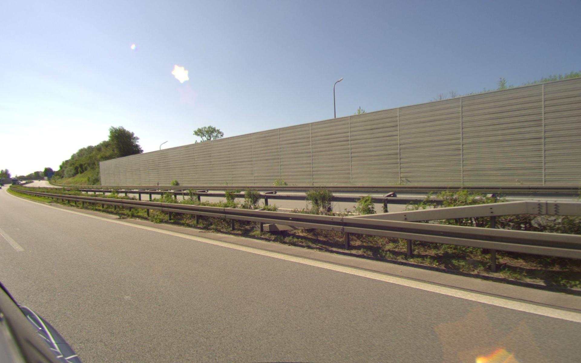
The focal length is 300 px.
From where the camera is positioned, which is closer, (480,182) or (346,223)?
(346,223)

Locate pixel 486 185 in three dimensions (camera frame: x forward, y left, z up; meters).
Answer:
(18.52, -12.28, -0.32)

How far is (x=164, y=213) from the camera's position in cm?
1294

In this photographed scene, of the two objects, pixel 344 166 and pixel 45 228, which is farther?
pixel 344 166

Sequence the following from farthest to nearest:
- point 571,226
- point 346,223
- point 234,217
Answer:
point 234,217 > point 346,223 > point 571,226

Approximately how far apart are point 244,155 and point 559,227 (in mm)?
30721

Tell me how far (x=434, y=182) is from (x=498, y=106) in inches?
224

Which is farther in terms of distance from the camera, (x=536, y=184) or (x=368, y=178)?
(x=368, y=178)

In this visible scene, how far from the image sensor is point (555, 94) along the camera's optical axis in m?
16.3

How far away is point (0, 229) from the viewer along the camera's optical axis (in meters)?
10.5

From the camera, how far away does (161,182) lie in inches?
1907

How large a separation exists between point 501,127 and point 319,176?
1350 cm

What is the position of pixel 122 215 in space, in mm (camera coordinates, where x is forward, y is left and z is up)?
(14590, 7919, -1661)

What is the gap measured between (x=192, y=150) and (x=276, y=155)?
16.3m

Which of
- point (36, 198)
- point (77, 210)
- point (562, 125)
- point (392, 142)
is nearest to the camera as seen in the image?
point (562, 125)

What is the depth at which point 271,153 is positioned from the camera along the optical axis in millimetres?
30675

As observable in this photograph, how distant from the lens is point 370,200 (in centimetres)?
699

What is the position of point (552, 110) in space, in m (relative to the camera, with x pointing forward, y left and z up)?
(16.38, -14.43, 3.69)

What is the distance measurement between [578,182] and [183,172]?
40.8 m

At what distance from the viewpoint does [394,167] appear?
72.9ft

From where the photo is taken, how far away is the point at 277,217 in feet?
24.3

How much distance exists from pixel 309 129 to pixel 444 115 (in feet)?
36.5

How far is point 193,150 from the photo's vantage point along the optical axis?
1615 inches
